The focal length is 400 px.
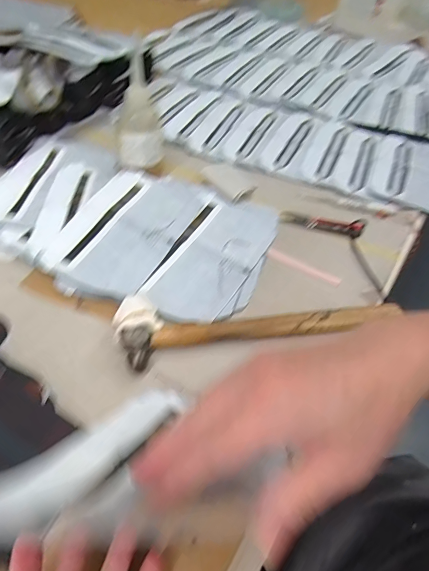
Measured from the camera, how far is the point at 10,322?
15.77 inches

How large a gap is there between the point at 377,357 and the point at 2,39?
73.0 cm

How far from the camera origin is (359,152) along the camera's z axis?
628mm

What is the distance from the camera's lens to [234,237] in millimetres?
496

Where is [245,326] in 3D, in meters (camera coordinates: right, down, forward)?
(0.031, 0.041, 0.392)

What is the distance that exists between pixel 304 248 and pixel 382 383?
0.30 m

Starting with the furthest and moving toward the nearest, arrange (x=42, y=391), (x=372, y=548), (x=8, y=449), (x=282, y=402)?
(x=372, y=548) > (x=42, y=391) > (x=8, y=449) > (x=282, y=402)

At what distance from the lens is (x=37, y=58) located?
574mm

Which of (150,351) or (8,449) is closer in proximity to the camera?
(8,449)

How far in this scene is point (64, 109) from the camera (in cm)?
63.8

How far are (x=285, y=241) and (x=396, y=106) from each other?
44.1 cm

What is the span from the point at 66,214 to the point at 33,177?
102 mm

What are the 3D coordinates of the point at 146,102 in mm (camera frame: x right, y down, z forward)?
(-88, -238, 517)

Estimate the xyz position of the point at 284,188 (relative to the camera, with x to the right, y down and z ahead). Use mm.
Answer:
(100, -138, 569)

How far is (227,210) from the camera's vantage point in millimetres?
522

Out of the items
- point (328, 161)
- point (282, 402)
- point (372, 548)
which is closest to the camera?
point (282, 402)

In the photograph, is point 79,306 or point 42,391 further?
point 79,306

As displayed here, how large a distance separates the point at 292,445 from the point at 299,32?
110.6 cm

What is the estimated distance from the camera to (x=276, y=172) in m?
0.60

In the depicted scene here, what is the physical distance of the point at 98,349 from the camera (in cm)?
39.0

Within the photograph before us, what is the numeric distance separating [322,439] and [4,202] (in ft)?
1.58

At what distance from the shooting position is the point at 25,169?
555 mm

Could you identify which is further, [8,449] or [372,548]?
[372,548]
